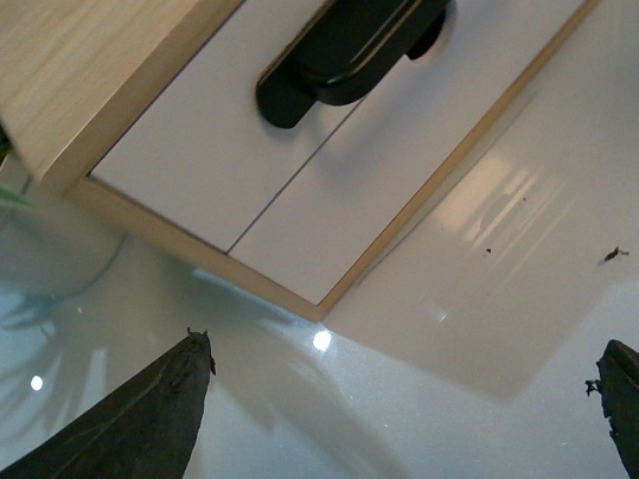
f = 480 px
fingers to the handle located at (x=358, y=33) forward along the tool axis	5.5 inches
Wrist-cam up/down from the tool axis toward the handle located at (x=358, y=33)	Up
